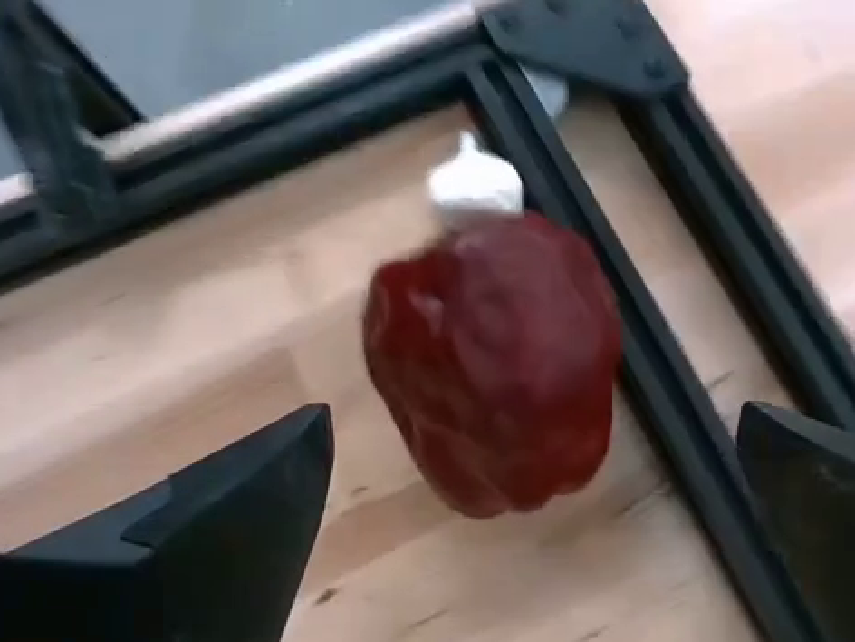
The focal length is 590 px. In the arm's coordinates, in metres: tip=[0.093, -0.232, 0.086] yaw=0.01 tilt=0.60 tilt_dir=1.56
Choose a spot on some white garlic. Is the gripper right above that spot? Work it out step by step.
White garlic: at (475, 178)
Where the gripper would land: (533, 438)
Error right in the image ≈ -0.016 m
Error up in the image ≈ 0.089 m
Image right, in the arm's axes = (cos(yaw), sin(yaw)) = (cos(0.01), sin(0.01)) = (1.000, 0.010)
Image up, in the arm's axes = (-sin(yaw), cos(yaw)) = (-0.010, 1.000)
Move = error right × image right + error up × image up = -0.016 × (1.000, 0.010) + 0.089 × (-0.010, 1.000) = (-0.017, 0.089) m
Goal = tip + move = (0.093, -0.232) + (-0.017, 0.089) = (0.076, -0.143) m
Length of the move = √((-0.017)² + 0.089²) = 0.091 m
Lined up (within 0.02 m)? 0.091 ≥ 0.02, so no
